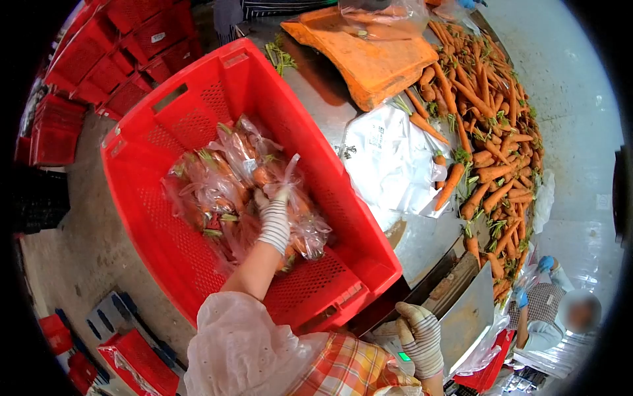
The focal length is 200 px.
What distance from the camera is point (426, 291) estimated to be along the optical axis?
1.483 ft

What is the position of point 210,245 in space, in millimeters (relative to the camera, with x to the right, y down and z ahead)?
(-345, 149, 552)

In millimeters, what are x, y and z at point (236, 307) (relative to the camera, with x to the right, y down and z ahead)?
(-116, 151, 232)

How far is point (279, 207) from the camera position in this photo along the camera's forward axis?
0.40m

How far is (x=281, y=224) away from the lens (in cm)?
39.3

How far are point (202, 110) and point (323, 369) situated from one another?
1.957ft

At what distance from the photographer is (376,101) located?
1.171ft

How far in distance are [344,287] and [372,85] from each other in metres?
0.40

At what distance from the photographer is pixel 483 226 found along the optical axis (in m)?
0.52

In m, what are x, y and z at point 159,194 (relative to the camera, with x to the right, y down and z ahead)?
(-0.426, -0.008, 0.409)

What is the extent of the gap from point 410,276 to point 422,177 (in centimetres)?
23.9

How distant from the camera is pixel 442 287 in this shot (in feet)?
1.25

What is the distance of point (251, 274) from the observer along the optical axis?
318 mm

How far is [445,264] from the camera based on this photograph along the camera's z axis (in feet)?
1.54

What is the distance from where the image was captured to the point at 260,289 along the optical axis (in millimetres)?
326

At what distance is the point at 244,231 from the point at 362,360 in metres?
0.45
